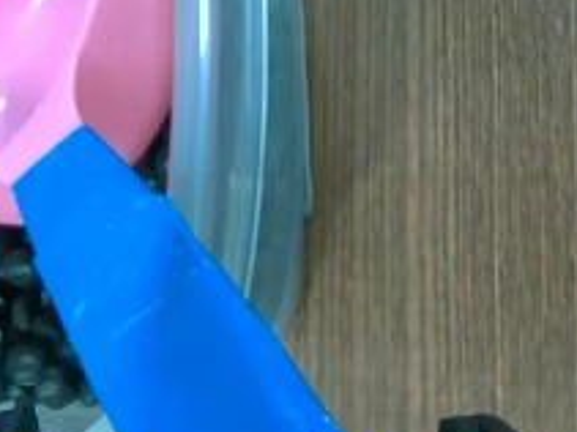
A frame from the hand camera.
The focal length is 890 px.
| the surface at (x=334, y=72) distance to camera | 0.204m |
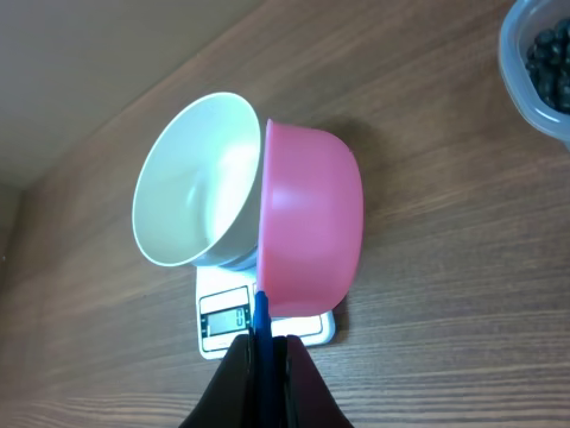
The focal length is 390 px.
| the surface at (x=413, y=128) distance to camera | 0.342m |
